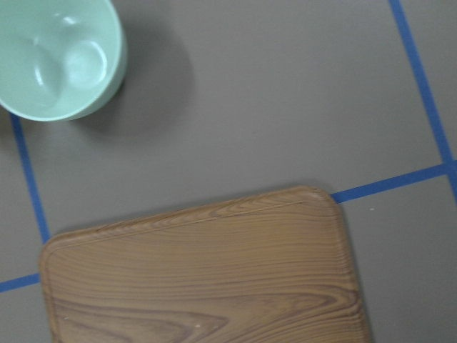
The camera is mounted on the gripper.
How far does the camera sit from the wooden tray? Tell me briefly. The scene depth at the wooden tray is 308 millimeters.
